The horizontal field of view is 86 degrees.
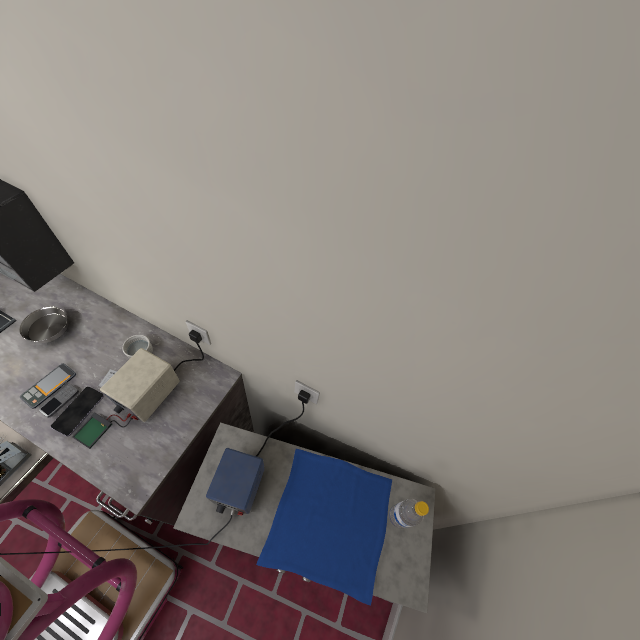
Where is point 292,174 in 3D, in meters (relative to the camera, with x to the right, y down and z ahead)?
(-0.041, -0.215, 0.508)

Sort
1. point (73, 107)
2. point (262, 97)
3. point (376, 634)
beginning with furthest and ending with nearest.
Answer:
1. point (376, 634)
2. point (73, 107)
3. point (262, 97)

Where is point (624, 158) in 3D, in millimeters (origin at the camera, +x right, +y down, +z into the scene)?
(282, -149, 317)

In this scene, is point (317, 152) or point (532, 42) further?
point (317, 152)

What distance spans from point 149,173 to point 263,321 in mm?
406

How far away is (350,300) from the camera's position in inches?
25.80

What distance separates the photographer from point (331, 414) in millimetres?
1127

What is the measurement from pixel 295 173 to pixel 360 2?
0.21 meters

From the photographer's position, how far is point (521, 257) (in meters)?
0.43

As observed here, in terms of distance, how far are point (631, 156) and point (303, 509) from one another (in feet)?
3.48

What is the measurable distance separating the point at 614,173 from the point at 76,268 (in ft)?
5.01

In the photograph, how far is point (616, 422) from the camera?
558 millimetres

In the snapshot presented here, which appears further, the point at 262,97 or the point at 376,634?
the point at 376,634

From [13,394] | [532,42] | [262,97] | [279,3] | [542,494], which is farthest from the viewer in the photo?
[13,394]

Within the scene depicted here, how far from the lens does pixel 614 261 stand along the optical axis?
385mm

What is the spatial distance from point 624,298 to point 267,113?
0.50 meters

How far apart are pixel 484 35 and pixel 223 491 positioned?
40.42 inches

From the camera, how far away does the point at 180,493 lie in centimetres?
121.4

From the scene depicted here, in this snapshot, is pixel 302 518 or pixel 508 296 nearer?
pixel 508 296

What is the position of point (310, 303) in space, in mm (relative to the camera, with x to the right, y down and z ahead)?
(-20, -35, 726)

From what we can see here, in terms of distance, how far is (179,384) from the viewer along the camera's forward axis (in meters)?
1.20

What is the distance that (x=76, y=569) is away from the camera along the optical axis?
4.542 ft

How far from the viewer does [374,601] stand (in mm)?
1565
